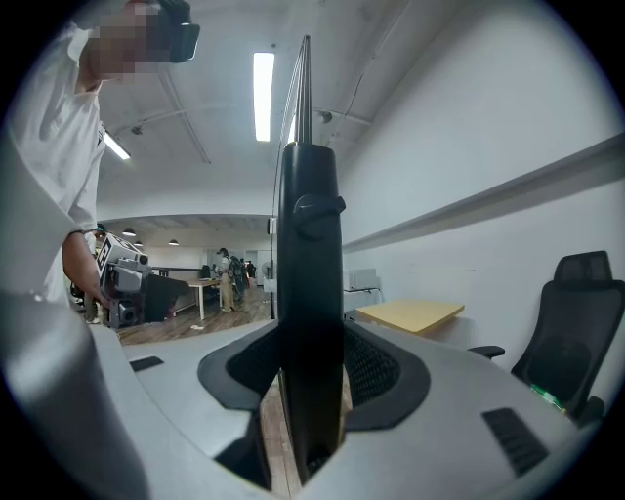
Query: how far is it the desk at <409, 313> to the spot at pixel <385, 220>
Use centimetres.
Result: Roughly 115.8 cm in a straight line.
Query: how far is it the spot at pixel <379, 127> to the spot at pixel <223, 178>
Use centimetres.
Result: Roughly 324.7 cm in a straight line.
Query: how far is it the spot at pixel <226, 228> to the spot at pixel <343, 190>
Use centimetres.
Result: Roughly 431.3 cm in a straight line.
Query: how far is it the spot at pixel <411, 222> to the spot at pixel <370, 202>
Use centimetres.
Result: Roughly 75.4 cm in a straight line.
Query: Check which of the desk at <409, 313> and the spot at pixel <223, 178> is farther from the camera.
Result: That's the spot at pixel <223, 178>.
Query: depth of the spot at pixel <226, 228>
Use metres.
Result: Its depth is about 4.847 m.
